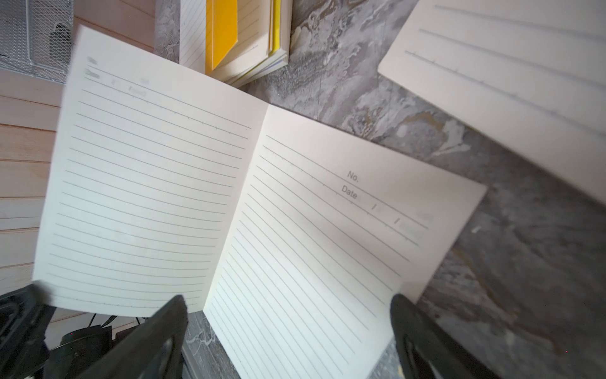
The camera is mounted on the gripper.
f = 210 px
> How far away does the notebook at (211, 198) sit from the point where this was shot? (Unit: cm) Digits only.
18.0
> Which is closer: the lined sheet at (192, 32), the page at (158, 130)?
page
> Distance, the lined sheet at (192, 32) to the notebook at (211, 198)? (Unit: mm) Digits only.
147
